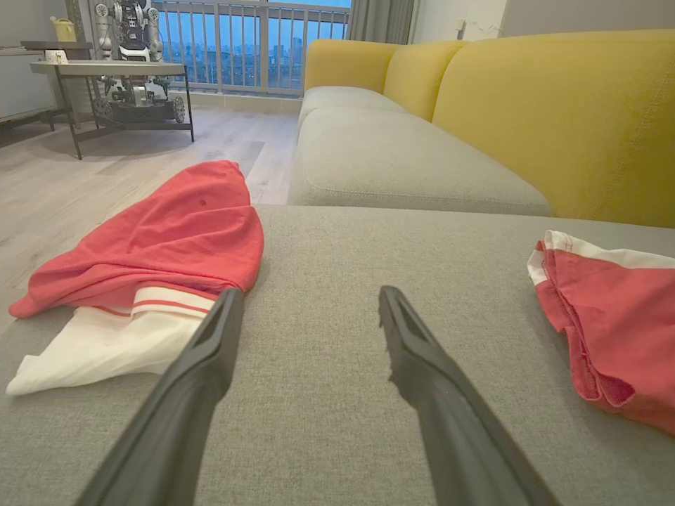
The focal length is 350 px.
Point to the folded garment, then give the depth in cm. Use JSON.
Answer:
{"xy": [638, 330], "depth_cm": 26.1}

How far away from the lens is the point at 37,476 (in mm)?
174

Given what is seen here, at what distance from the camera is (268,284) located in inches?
12.70

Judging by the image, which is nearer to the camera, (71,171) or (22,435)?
(22,435)

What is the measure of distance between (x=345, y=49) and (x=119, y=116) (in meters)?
1.645

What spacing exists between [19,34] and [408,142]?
2.776m

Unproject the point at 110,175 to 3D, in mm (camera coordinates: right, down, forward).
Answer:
(-1070, -366, 1523)

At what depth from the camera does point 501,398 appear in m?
0.246

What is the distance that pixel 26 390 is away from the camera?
0.206 m

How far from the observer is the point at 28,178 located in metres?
1.408

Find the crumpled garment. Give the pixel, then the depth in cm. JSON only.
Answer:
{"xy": [167, 238], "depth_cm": 31.1}

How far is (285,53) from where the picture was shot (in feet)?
10.443

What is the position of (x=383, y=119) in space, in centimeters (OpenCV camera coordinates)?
(16.9, -49.5, 128.7)

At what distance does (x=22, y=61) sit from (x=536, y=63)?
2518mm

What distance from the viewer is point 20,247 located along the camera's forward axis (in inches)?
38.55

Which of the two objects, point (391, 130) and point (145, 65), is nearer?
point (391, 130)

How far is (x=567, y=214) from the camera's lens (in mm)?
735

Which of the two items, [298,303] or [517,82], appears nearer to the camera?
[298,303]

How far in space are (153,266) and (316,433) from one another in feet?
0.594
